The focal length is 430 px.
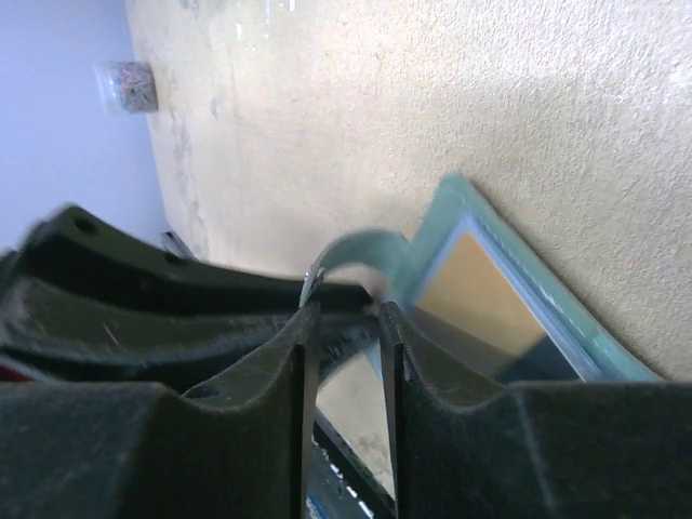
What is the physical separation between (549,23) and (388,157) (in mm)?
70

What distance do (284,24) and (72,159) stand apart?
0.522m

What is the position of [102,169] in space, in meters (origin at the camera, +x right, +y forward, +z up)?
(-0.358, 0.600, 0.137)

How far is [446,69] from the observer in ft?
0.402

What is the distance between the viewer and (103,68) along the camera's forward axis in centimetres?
47.1

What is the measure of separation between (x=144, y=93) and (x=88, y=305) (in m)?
0.440

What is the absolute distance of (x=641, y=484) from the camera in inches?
1.16

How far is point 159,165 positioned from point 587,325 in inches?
23.92

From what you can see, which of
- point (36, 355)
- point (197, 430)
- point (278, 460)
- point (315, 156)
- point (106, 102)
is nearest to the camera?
point (197, 430)

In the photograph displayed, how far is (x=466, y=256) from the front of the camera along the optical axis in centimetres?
12.8

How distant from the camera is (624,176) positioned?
0.089 metres

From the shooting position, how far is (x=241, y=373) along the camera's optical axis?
0.276ft

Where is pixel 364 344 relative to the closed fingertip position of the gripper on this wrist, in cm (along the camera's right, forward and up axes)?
(0.6, 2.2, -1.6)

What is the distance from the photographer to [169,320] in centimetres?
14.0

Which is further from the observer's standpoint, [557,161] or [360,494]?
[360,494]

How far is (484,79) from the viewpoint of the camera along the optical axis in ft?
0.369

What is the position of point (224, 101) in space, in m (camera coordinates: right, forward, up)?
(-0.090, 0.293, 0.114)

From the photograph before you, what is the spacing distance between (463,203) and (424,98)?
0.037m

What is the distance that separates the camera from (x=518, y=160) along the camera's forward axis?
11.0cm

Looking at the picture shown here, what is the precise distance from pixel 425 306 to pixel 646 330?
7.0 cm

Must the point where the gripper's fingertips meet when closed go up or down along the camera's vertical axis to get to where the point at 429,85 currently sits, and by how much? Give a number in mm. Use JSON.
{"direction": "up", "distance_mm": 71}

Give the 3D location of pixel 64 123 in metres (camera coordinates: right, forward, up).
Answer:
(-0.386, 0.560, 0.189)

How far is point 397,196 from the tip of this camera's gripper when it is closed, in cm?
4.5

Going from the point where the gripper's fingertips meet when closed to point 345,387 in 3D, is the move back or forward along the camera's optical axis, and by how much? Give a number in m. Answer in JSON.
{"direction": "forward", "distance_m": 0.086}

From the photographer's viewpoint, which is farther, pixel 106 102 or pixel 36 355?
pixel 106 102

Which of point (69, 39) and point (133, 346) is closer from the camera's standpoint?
point (133, 346)

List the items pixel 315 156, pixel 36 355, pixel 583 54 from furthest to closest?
pixel 315 156 > pixel 36 355 > pixel 583 54
